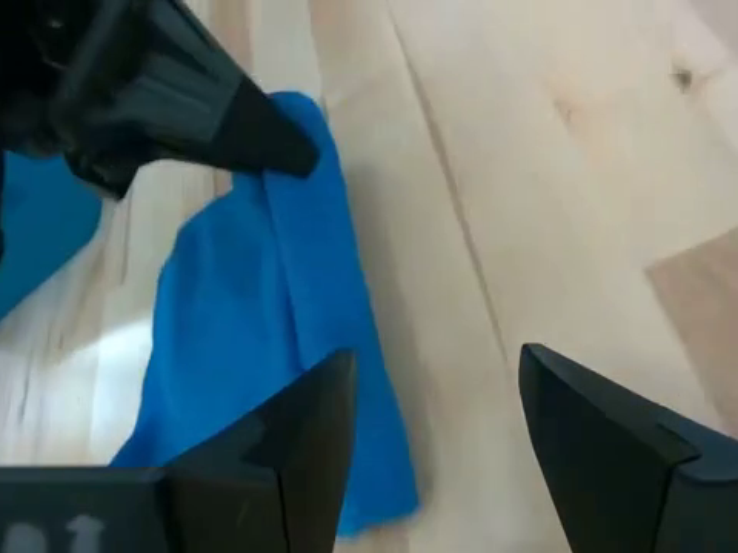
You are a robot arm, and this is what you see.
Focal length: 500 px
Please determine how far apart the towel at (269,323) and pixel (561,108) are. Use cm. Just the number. 12.8
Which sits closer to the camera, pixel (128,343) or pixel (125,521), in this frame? pixel (125,521)
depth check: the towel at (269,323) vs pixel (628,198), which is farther towel at (269,323)
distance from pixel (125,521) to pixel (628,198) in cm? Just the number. 14.2
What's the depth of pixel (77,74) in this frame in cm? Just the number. 13.9
